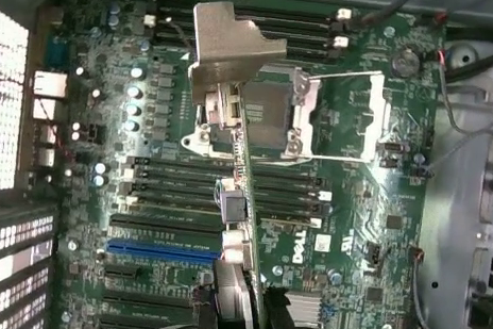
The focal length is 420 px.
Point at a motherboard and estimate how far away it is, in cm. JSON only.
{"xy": [339, 116], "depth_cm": 32.6}
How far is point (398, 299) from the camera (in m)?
0.327
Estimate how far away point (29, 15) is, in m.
0.289
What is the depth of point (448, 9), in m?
0.310
